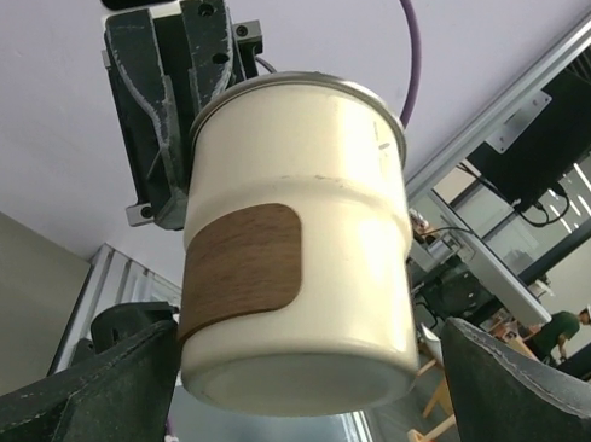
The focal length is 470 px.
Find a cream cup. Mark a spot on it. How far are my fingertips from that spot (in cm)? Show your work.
Where the fingertips would meet: pixel (308, 330), depth ≈ 14.9 cm
Cream cup: pixel (294, 281), depth ≈ 10.9 cm
Ahead = object depth - fingertip depth = 10.9 - 14.9 = -4.0 cm
Right of the fingertips ≈ -0.4 cm
Down from the fingertips ≈ -1.6 cm
Total distance = sqrt(ahead^2 + right^2 + down^2) = sqrt((-4.0)^2 + (-0.4)^2 + (-1.6)^2) = 4.3 cm
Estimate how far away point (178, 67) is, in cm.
20.8
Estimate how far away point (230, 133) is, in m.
0.135
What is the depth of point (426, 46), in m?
0.651
